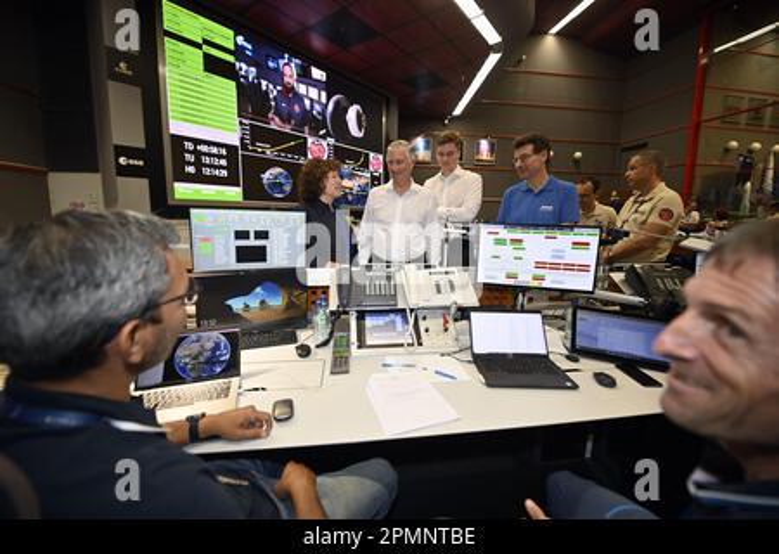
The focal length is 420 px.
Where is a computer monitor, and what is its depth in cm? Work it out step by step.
Location: (539, 257)
Edge pixels: (478, 253), (596, 258)
Size in pixels = √((596 - 478)² + (258 - 253)²) = 118 px
Real size ≈ 45.2 cm
Distance = focal length · real size / size in pixels = 420 · 45.2 / 118 = 160.9 cm
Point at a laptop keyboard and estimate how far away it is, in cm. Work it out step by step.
Location: (186, 395)
Edge pixels: (144, 402), (229, 388)
Size in pixels = √((229 - 144)² + (402 - 388)²) = 86 px
Real size ≈ 23.7 cm
Distance = focal length · real size / size in pixels = 420 · 23.7 / 86 = 115.7 cm
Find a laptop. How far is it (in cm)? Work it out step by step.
Location: (194, 376)
Edge pixels: (144, 405), (239, 347)
Size in pixels = √((239 - 144)² + (405 - 347)²) = 111 px
Real size ≈ 31.8 cm
Distance = focal length · real size / size in pixels = 420 · 31.8 / 111 = 120.3 cm
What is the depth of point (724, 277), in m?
0.706
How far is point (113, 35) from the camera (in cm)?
225.7
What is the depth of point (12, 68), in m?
2.326
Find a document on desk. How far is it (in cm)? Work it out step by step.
Location: (407, 402)
Edge pixels: (367, 390), (457, 418)
Size in pixels = √((457 - 367)² + (418 - 390)²) = 94 px
Real size ≈ 25.7 cm
Distance = focal length · real size / size in pixels = 420 · 25.7 / 94 = 114.8 cm
